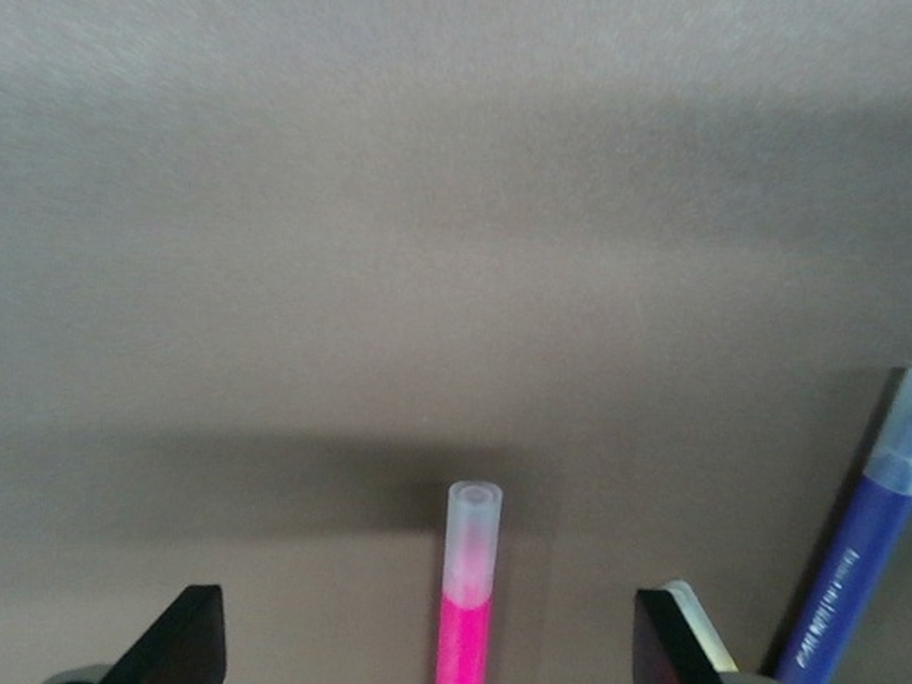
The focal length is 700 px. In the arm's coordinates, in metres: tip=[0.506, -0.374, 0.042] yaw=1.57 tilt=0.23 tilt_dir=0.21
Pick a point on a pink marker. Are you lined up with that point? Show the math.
Pink marker: pixel (473, 501)
Where the gripper would land: (430, 523)
Error right in the image ≈ 0.013 m
Error up in the image ≈ 0.009 m
Image right, in the arm's axes = (cos(yaw), sin(yaw)) = (cos(1.57), sin(1.57)) = (0.001, 1.000)
Image up, in the arm's axes = (-sin(yaw), cos(yaw)) = (-1.000, 0.001)
Move = error right × image right + error up × image up = 0.013 × (0.001, 1.000) + 0.009 × (-1.000, 0.001) = (-0.009, 0.013) m
Goal = tip + move = (0.506, -0.374) + (-0.009, 0.013) = (0.497, -0.361) m
Distance to move = √((-0.009)² + 0.013²) = 0.016 m
Lined up (within 0.02 m)? 0.016 < 0.02, so yes
